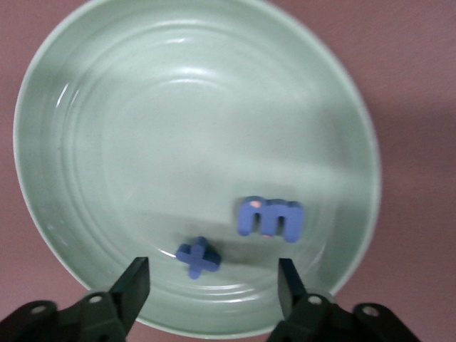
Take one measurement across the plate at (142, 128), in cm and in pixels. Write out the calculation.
Actual size ≈ 19.0 cm
Opposite edges: (16, 169), (379, 169)
Size in the image = 379 - 16 = 363 px
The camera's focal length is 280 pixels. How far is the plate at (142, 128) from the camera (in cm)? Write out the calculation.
Distance from the camera = focal length · actual size / size in the image = 280 · 19.0 / 363 = 14.7 cm
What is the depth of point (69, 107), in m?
0.155
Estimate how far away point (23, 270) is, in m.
0.227
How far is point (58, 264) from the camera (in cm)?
21.8
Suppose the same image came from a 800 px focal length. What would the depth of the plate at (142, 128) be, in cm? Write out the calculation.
Distance from the camera = focal length · actual size / size in the image = 800 · 19.0 / 363 = 41.9 cm
